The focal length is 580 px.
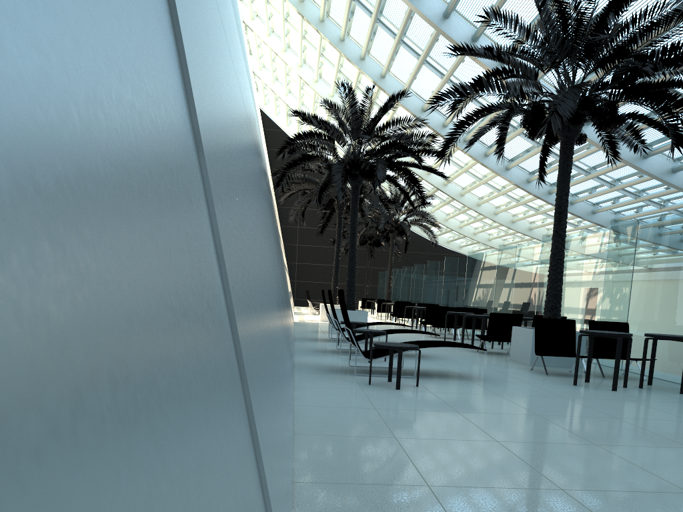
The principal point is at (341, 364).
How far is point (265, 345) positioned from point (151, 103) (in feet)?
6.28

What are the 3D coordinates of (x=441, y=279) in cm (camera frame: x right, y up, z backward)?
(409, 350, -2387)

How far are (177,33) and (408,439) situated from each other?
336 centimetres

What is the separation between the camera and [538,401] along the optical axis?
21.9 ft

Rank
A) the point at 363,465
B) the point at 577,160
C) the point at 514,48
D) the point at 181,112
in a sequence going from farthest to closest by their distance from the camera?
the point at 577,160
the point at 514,48
the point at 363,465
the point at 181,112

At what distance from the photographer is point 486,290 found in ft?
59.6

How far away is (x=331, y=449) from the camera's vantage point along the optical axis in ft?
13.6

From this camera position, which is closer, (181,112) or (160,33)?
(160,33)

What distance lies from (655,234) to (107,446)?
10.9 meters

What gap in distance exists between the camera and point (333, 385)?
6948 millimetres

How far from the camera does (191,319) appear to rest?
121 centimetres

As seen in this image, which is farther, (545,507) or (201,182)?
(545,507)

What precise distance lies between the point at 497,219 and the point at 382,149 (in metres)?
14.7

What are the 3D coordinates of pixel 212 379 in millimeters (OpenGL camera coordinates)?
(-297, -36, -1336)

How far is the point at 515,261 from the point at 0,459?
16.5 meters

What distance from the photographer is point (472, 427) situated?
16.8 ft

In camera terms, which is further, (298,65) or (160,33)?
(298,65)

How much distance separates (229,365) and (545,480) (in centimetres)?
267

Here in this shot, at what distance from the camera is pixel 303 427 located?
4.73 m

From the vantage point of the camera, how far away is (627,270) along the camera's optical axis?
10.3 meters

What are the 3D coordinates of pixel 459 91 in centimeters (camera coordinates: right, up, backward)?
(207, 479, -1021)

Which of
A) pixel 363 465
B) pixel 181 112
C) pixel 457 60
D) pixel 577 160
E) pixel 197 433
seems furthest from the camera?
pixel 577 160

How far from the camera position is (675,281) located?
9.18 metres
